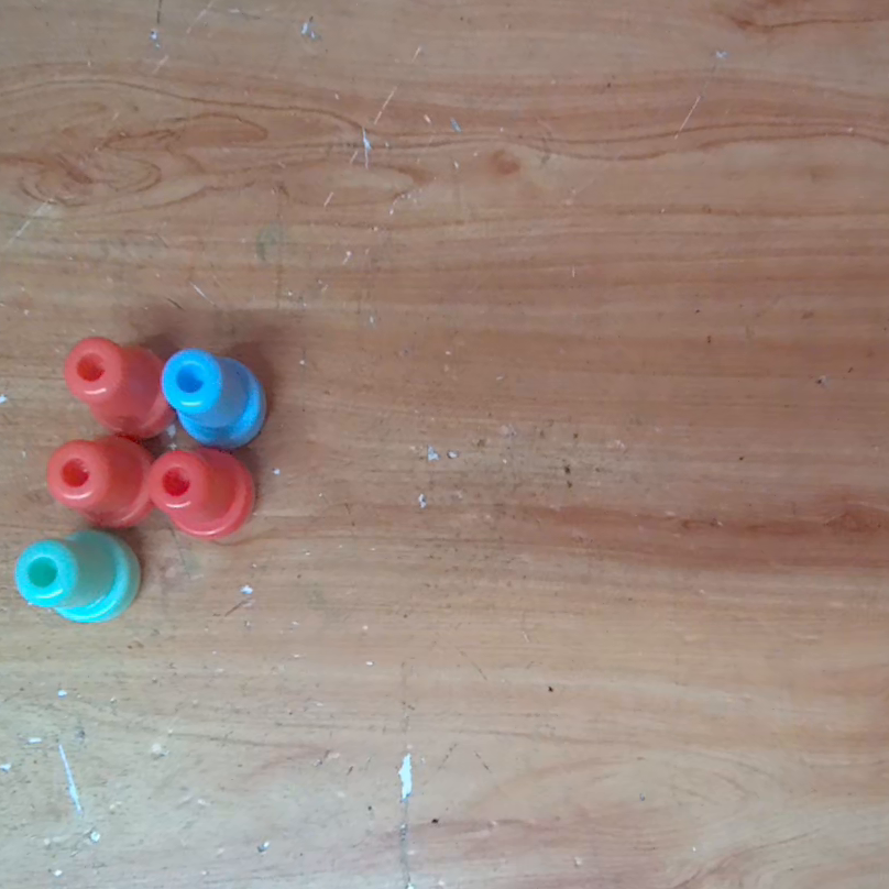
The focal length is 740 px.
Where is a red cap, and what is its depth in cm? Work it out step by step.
Position in the image: (113, 373)
Opposite edges: (110, 429), (129, 345)
Apparent span = √((129 - 110)² + (429 - 345)²) = 86 px
Physical span ≈ 2.4 cm
Depth = focal length · physical span / apparent span = 740 · 2.4 / 86 = 20.7 cm
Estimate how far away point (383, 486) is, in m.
0.24
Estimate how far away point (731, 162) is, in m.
0.25
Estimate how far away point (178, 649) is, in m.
0.24
